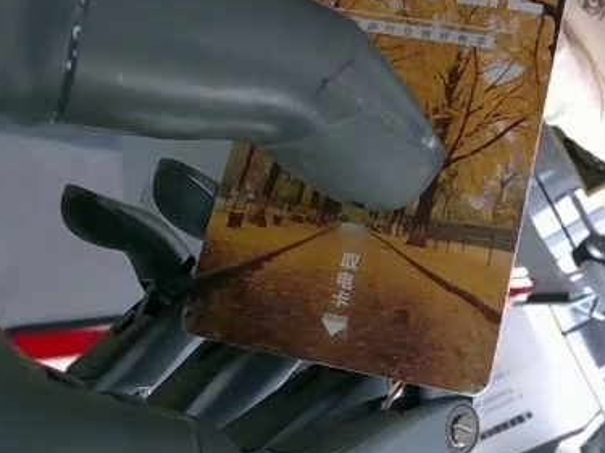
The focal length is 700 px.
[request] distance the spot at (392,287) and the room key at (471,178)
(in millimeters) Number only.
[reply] 25
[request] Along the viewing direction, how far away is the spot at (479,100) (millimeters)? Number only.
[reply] 128
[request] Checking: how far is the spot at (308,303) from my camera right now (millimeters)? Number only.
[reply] 131
